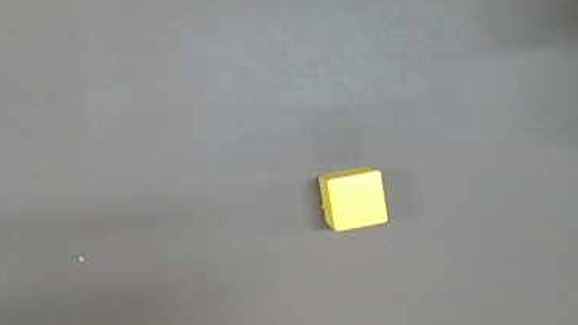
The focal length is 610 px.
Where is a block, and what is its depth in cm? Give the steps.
Position in the image: (353, 199)
Edges: (322, 204), (385, 193)
Apparent span = √((385 − 322)² + (204 − 193)²) = 64 px
True span ≈ 5.7 cm
Depth = focal length × true span ÷ apparent span = 610 × 5.7 ÷ 64 = 54.3 cm
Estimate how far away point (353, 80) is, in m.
0.576
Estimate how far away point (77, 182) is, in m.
0.593
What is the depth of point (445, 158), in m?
0.585
